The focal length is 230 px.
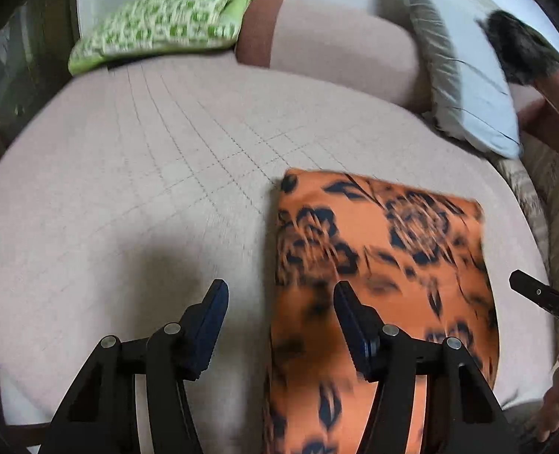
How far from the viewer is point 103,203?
191 mm

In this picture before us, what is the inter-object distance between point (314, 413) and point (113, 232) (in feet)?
0.714

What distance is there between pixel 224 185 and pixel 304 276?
0.138 metres

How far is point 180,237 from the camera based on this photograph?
18.9 cm

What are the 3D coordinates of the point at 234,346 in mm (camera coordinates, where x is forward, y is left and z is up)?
(148, 33, -87)

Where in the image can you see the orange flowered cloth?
(376, 256)

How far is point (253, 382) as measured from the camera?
13.6 cm

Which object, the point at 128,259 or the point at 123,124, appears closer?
the point at 128,259

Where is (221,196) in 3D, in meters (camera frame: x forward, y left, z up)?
(0.220, 0.057, 0.030)

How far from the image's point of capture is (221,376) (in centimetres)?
13.5

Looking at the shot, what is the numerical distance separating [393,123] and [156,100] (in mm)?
448

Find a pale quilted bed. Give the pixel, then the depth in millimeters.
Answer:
(153, 182), 216 millimeters

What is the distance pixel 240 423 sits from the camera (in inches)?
4.59

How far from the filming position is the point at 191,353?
2.65 inches

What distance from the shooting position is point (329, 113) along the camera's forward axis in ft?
1.167

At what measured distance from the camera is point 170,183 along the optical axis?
0.716ft

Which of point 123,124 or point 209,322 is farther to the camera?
point 123,124

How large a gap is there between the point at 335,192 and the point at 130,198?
0.660 ft

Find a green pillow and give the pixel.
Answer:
(160, 29)

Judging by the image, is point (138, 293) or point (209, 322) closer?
point (209, 322)
